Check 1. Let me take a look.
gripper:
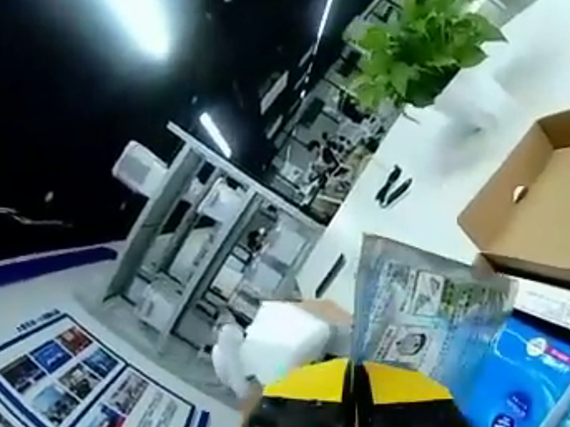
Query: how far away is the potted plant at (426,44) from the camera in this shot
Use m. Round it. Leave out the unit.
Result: 0.6
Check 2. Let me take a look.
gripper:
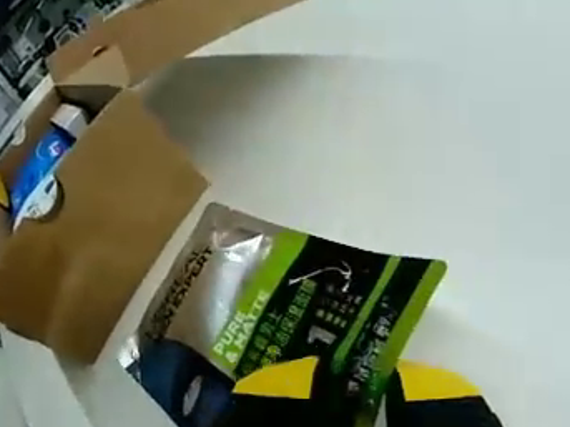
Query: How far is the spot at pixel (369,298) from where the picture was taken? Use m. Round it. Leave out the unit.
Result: 0.1
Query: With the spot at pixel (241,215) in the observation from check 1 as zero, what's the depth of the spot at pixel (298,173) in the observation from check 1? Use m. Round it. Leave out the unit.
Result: 3.1
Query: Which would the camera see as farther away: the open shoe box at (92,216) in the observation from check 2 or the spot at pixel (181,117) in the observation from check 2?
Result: spot at pixel (181,117) in the observation from check 2
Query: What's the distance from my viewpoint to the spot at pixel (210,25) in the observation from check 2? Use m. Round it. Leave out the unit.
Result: 0.2
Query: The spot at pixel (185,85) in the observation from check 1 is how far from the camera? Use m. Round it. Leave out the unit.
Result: 3.3
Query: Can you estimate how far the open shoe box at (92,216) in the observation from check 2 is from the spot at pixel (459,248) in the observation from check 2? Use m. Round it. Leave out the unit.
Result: 0.2
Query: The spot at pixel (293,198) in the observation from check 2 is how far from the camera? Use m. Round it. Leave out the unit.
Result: 0.2
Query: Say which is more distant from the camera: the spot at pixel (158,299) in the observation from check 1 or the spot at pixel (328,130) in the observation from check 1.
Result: spot at pixel (328,130) in the observation from check 1
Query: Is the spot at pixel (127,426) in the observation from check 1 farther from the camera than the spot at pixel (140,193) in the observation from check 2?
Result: yes
